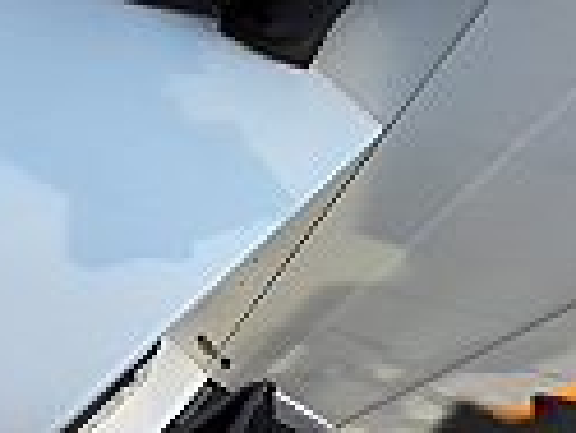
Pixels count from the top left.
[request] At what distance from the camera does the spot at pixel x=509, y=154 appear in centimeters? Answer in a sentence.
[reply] The spot at pixel x=509, y=154 is at a depth of 37.1 cm.
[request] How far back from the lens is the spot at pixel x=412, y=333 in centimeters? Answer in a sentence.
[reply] The spot at pixel x=412, y=333 sits 56.3 cm from the camera.
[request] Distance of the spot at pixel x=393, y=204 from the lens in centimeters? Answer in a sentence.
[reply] Along the camera's viewing axis, the spot at pixel x=393, y=204 is 45.8 cm out.
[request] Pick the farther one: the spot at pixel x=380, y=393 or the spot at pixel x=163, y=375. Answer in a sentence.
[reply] As for the spot at pixel x=380, y=393 and the spot at pixel x=163, y=375, the farther away is the spot at pixel x=163, y=375.
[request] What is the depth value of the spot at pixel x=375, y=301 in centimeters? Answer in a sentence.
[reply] Relative to the camera, the spot at pixel x=375, y=301 sits at a depth of 55.9 cm.
